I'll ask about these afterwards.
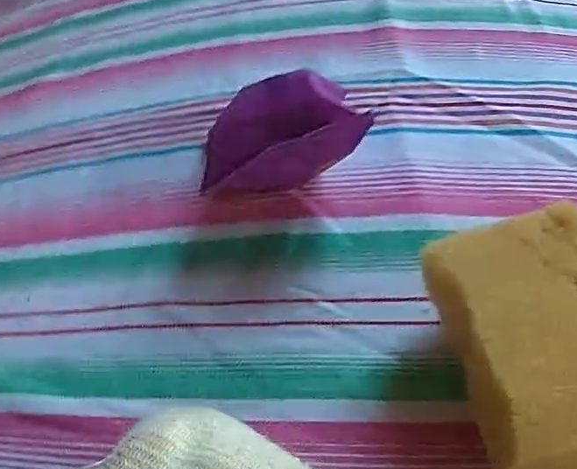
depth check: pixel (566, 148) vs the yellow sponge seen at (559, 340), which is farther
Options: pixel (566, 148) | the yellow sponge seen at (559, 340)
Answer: pixel (566, 148)
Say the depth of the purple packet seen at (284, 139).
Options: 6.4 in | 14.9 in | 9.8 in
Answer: 6.4 in
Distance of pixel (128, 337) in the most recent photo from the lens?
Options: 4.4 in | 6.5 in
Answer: 6.5 in
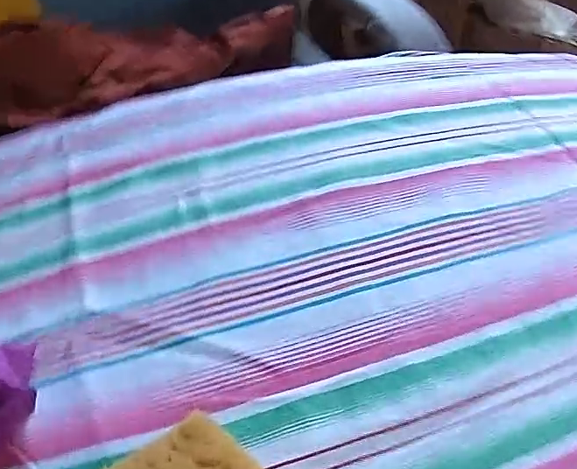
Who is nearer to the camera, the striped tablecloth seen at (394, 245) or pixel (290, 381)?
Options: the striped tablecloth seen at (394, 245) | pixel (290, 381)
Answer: pixel (290, 381)
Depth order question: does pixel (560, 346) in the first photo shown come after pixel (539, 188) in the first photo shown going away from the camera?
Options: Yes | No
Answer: No
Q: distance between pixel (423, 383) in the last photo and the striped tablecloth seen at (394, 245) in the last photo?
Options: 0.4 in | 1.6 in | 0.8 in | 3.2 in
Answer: 3.2 in
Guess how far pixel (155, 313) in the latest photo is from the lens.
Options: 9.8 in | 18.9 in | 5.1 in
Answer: 9.8 in
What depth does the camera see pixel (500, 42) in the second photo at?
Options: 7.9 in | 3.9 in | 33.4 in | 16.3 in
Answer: 33.4 in
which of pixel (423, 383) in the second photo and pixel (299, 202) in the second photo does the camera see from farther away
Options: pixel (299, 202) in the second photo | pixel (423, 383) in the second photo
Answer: pixel (299, 202) in the second photo
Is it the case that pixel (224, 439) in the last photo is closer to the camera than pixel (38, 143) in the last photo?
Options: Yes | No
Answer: Yes
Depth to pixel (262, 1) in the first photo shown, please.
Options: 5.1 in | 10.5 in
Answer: 10.5 in
